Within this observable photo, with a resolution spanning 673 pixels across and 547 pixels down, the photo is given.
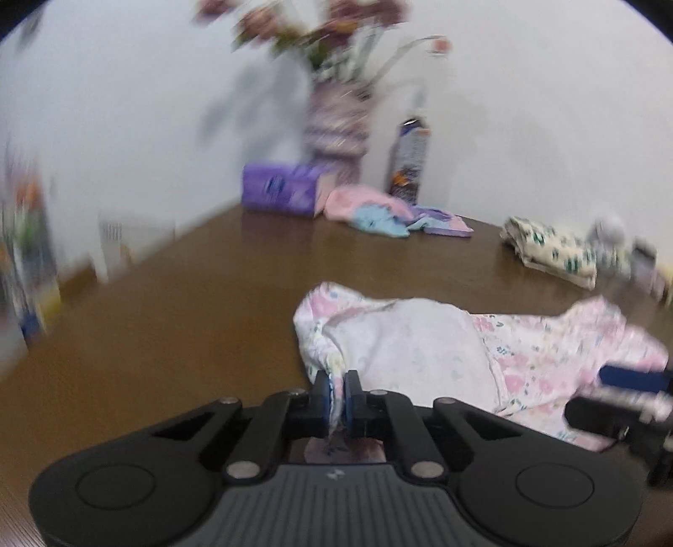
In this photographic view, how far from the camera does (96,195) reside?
854 mm

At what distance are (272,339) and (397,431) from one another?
0.17 metres

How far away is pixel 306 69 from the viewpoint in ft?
1.83

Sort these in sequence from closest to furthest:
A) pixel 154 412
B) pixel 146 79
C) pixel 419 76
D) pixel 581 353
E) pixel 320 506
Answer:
pixel 320 506 → pixel 154 412 → pixel 581 353 → pixel 419 76 → pixel 146 79

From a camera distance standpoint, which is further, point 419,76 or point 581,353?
point 419,76

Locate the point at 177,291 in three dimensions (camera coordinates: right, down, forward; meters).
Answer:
(-0.150, -0.012, 0.269)

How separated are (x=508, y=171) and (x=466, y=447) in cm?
70.0

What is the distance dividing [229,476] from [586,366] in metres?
0.29

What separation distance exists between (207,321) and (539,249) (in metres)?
0.47

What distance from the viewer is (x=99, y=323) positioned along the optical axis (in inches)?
8.44

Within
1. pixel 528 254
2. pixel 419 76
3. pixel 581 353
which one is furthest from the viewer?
pixel 419 76

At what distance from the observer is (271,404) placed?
0.312ft

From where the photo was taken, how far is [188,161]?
72.9 cm

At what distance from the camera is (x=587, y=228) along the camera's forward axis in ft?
1.88

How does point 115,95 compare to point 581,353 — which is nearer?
point 581,353

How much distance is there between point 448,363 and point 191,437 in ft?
0.49

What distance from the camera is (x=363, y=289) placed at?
0.31 meters

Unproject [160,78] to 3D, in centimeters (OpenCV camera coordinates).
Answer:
(-49.9, -64.5, 60.7)

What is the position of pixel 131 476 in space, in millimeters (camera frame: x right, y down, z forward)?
(-45, 38, 50)

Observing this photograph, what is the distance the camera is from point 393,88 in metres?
0.55

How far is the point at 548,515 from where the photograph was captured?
37 millimetres

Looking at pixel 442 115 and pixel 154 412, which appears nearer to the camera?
pixel 154 412

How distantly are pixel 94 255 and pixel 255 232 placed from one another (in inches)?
42.61
